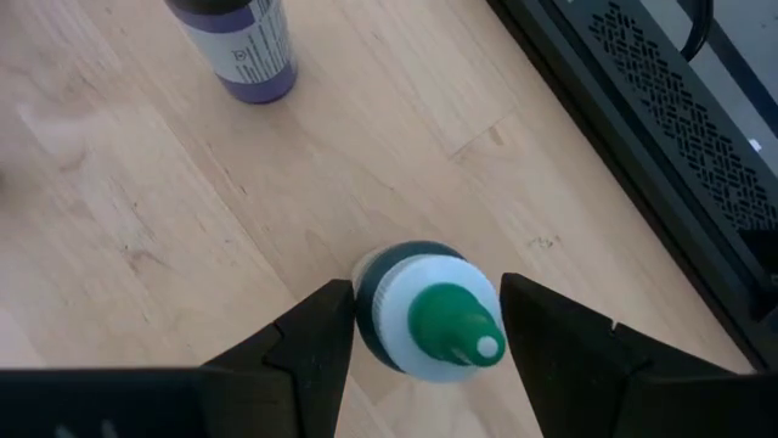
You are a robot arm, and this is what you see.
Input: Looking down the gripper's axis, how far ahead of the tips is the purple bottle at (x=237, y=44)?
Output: 4 cm
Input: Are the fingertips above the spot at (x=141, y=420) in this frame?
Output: Yes
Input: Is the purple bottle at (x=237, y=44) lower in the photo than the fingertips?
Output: No
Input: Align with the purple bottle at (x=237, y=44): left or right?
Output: Left
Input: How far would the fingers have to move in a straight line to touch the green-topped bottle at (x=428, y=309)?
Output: 3 cm
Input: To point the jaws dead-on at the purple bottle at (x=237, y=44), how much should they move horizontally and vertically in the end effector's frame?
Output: 6 cm to the left / 6 cm up
